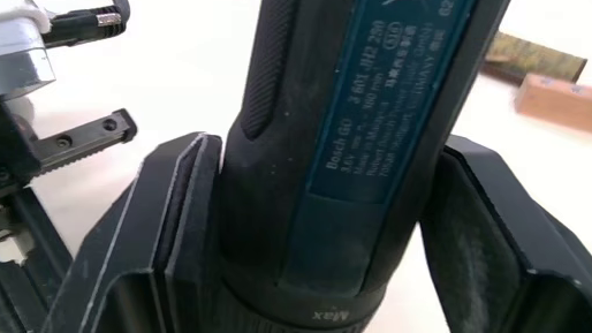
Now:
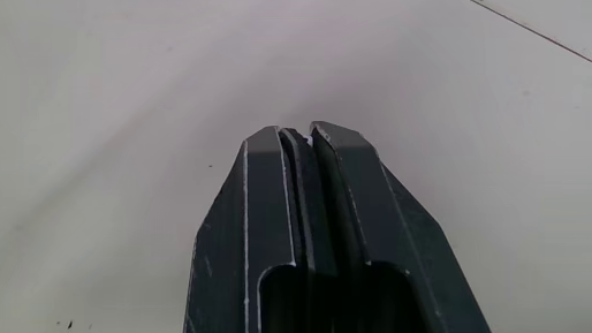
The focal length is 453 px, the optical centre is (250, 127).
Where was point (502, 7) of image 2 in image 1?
out of view
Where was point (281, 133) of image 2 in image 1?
on the gripper
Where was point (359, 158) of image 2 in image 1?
on the gripper
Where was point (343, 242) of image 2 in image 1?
on the gripper
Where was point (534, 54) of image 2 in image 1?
out of view
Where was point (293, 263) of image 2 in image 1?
on the gripper
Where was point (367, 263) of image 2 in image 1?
on the gripper
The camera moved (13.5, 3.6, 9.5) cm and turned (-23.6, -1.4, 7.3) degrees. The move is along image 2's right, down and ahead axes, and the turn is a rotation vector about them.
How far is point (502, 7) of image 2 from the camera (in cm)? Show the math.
Match in image 1: out of view, so can't triangulate
Estimated depth ≈ 14.1 cm
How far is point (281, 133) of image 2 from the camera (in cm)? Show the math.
Match in image 1: it moves with the camera, so can't triangulate
Estimated depth ≈ 9.7 cm
